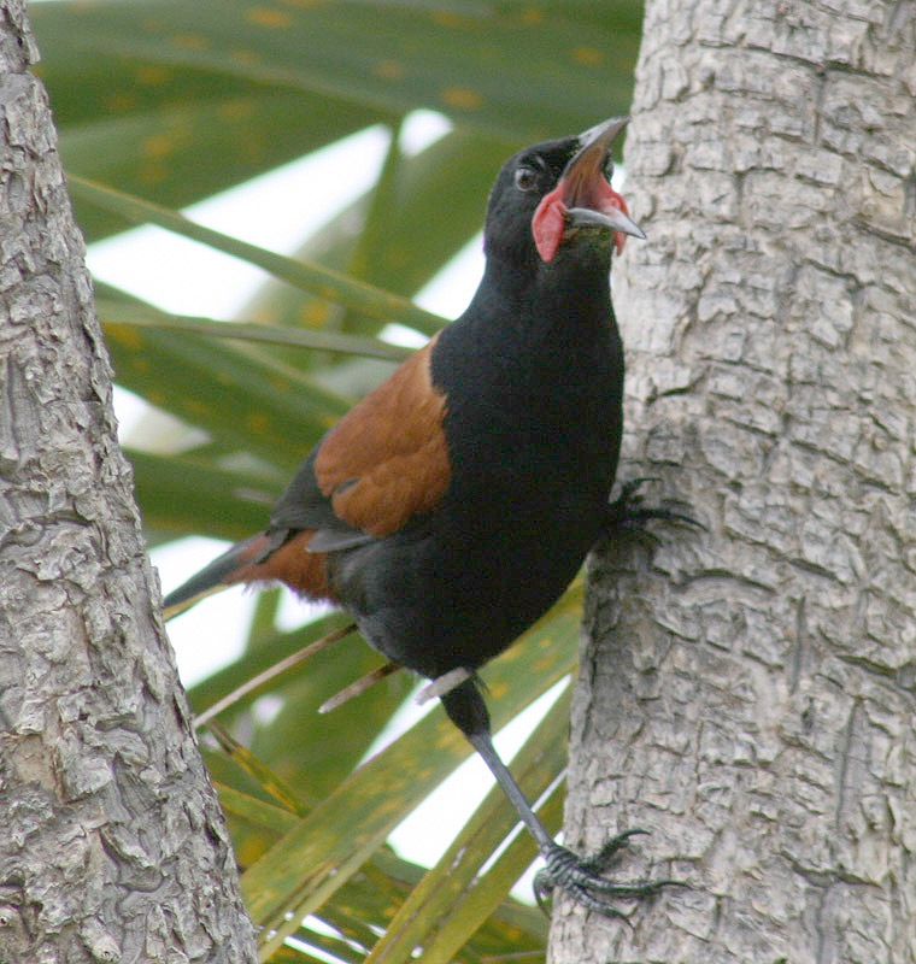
| straight-line distance the saddleback bird at (479, 468) to the surface at (298, 527) | 9.9cm. |
| the saddleback bird at (479, 468) depth | 54.7cm. |
| the surface at (769, 425) camera range | 50.5cm. |
